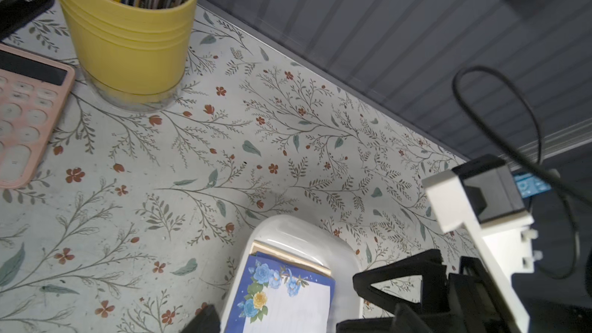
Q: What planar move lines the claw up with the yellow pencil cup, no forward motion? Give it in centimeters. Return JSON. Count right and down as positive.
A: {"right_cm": -15.4, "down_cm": -8.5}
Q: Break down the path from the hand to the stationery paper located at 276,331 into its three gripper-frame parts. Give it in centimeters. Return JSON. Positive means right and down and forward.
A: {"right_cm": -3.4, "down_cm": 20.5, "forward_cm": 12.8}
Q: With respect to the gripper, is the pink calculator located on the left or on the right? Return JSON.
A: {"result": "left"}
